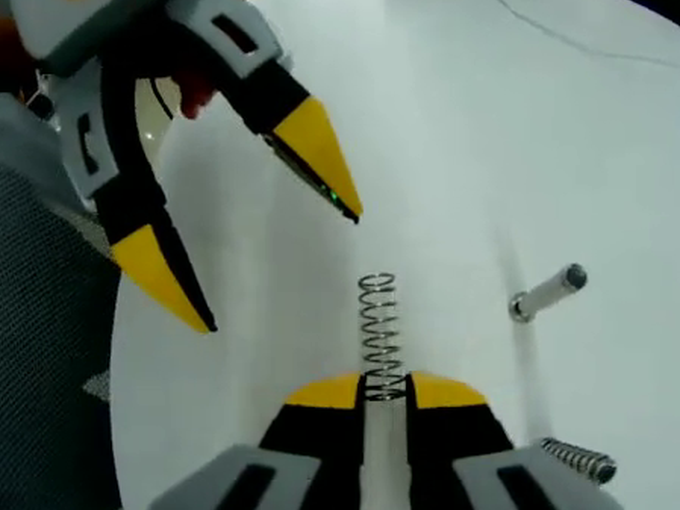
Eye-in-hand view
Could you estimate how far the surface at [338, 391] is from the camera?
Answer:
Close to 9.2 cm.
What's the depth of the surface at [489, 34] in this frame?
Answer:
Looks like 25.2 cm.
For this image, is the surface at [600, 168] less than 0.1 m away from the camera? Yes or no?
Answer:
No.
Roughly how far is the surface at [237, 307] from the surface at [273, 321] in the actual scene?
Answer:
Roughly 2.4 cm in a straight line.
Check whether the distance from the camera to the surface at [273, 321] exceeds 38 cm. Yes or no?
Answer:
No.
